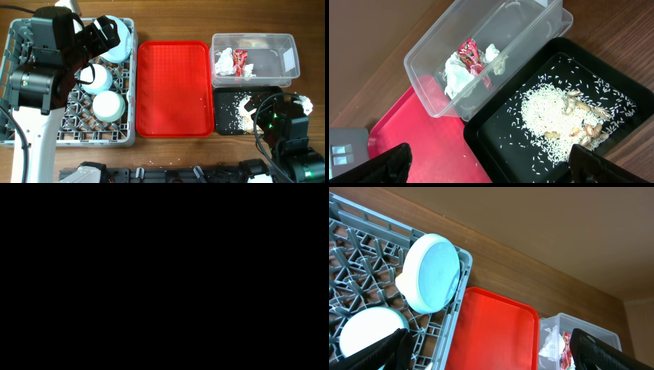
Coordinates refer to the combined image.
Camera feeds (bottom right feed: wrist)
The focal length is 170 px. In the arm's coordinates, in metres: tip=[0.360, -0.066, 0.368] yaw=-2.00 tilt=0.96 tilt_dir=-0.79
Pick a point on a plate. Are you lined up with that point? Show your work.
Plate: pixel (433, 274)
Spot straight below the gripper: (423, 347)
Error right in the picture ≈ -0.015 m (measured in the arm's xy plane; from this camera angle, the point appears right of the landing spot)
Error up in the picture ≈ 0.143 m
Picture right, in the arm's axes = (cos(yaw), sin(yaw)) = (cos(-2.00), sin(-2.00)) = (-0.416, -0.909)
Picture up, in the arm's axes = (-sin(yaw), cos(yaw)) = (0.909, -0.416)
Move = error right · picture right + error up · picture up = -0.015 · (-0.416, -0.909) + 0.143 · (0.909, -0.416) = (0.136, -0.046) m
New position = tip + move = (0.360, -0.066) + (0.136, -0.046) = (0.496, -0.112) m
Length of the move = √(0.136² + (-0.046)²) = 0.144 m
Lined up (within 0.02 m)? 0.144 ≥ 0.02, so no
